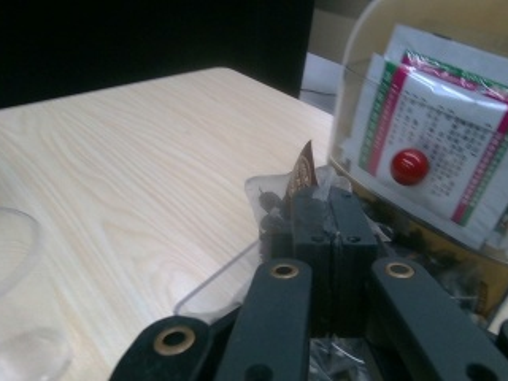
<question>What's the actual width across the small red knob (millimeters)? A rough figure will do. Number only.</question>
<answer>16</answer>
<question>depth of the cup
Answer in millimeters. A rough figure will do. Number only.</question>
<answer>212</answer>
